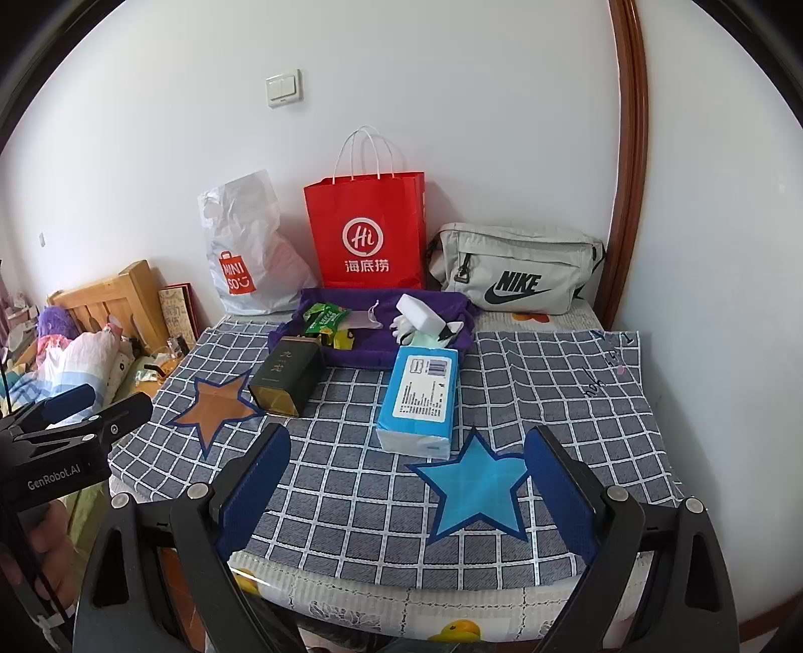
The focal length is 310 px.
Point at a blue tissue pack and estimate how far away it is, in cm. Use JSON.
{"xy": [416, 413], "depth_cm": 36.9}
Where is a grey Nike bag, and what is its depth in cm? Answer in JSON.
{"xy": [506, 268], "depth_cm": 58.6}
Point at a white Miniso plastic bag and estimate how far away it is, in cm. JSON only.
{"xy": [257, 270], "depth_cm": 57.1}
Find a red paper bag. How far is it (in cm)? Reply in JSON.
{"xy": [366, 221], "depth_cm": 57.7}
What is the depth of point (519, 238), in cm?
57.0
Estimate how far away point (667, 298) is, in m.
0.47
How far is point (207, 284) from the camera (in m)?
0.84
